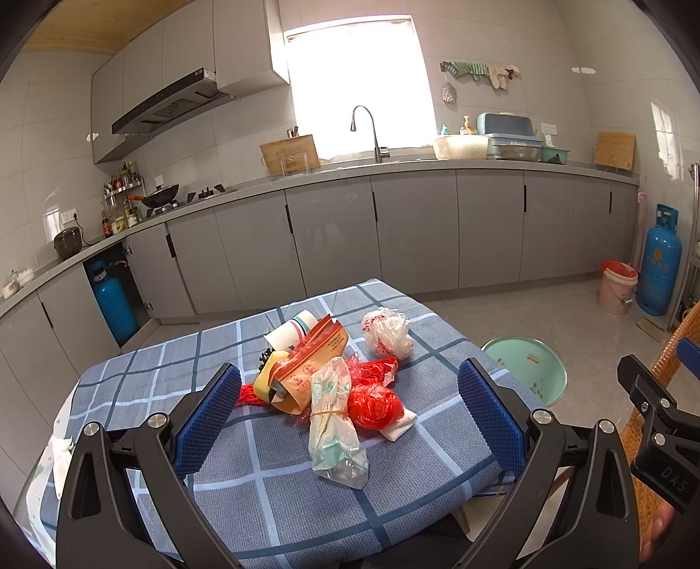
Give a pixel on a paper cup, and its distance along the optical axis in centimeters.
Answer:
(288,330), 43.1 centimeters

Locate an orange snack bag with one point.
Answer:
(313, 365)

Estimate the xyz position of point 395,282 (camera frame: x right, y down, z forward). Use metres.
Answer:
(0.264, -0.026, 1.441)

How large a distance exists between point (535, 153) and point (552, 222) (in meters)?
0.41

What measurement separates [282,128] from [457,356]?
1.80 metres

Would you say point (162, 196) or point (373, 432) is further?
point (162, 196)

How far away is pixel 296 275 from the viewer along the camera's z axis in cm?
145.5

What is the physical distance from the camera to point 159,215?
1.35 meters

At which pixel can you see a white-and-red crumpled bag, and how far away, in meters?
(387,332), 0.412 meters

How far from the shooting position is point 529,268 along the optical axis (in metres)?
1.34

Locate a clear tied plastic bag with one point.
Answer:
(334,430)

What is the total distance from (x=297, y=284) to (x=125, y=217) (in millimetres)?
1487

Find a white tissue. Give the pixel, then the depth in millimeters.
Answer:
[400,427], 298 millimeters

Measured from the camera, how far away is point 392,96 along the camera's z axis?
4.782ft

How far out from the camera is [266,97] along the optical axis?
1492 mm

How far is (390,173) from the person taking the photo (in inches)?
46.74

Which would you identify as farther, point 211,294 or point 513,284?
point 211,294

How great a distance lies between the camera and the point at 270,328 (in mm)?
566

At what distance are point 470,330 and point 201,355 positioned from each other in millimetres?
1158

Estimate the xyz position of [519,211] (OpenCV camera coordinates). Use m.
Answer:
(0.934, -0.413, 1.200)

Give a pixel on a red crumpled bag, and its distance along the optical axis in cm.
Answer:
(374, 404), 29.2 cm

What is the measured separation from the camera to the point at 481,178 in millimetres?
1153

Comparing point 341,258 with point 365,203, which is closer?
point 365,203
